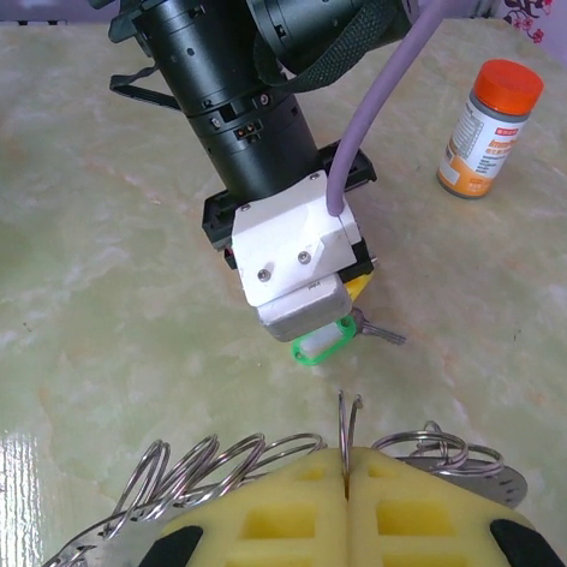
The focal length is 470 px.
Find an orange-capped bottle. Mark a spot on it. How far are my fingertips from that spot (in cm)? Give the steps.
Where the fingertips would meet: at (346, 472), depth ≈ 9.3 cm
Orange-capped bottle: at (506, 93), depth ≈ 35.5 cm
Forward = object depth - fingertip depth = 35.5 - 9.3 = 26.2 cm
Right of the fingertips ≈ 12.7 cm
Down from the fingertips ≈ -18.6 cm
Straight-line distance = sqrt(forward^2 + right^2 + down^2) = sqrt(26.2^2 + 12.7^2 + (-18.6)^2) = 34.5 cm
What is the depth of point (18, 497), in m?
0.230
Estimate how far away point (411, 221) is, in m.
0.404
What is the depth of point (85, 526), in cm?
22.7
